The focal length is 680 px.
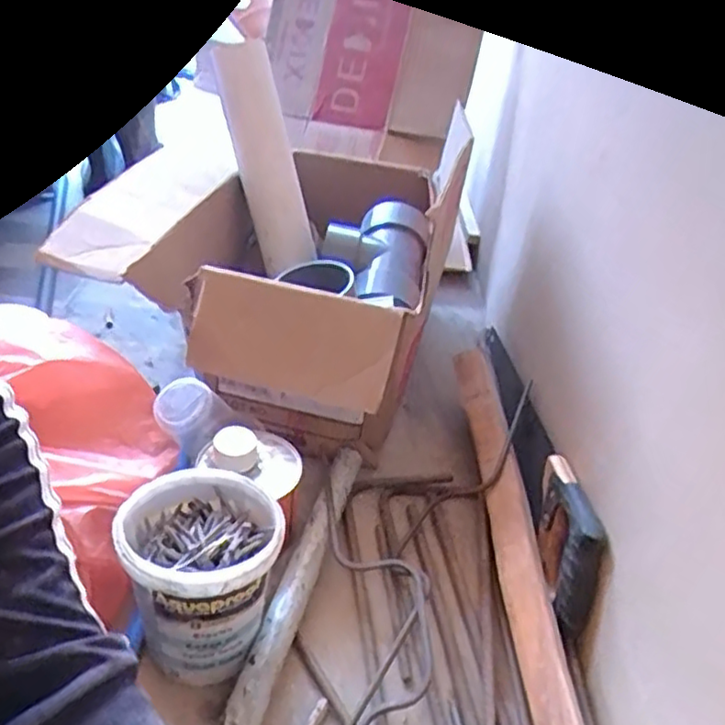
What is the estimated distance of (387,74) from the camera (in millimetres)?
1169

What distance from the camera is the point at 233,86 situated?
88.4 centimetres

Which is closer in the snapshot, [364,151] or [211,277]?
[211,277]

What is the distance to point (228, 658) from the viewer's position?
1.843 ft

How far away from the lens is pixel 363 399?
2.230 feet

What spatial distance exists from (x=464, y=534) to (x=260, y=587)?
0.897 ft

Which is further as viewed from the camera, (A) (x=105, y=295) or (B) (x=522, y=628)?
(A) (x=105, y=295)

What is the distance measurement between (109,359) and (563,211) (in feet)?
1.730

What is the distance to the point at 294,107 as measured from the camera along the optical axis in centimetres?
127.4

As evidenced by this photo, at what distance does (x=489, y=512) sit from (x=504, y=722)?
0.202m

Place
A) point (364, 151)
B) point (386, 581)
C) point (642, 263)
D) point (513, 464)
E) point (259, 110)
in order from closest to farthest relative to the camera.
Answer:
point (642, 263), point (386, 581), point (513, 464), point (259, 110), point (364, 151)

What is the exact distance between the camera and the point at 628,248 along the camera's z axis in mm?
536

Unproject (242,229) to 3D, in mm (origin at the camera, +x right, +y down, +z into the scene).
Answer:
(-166, -184, 948)

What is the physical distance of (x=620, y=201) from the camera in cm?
55.4

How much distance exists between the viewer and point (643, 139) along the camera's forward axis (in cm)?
48.3

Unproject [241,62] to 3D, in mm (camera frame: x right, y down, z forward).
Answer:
(-154, -382, 871)

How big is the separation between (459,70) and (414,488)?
2.258 ft

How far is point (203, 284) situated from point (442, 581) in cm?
39.6

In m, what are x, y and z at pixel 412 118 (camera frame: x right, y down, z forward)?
(0.084, -0.407, 1.142)

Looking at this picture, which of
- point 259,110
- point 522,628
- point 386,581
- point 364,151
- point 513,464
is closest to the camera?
point 522,628

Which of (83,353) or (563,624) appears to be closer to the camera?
(563,624)

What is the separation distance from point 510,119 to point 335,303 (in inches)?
24.21

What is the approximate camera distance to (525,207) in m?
0.973
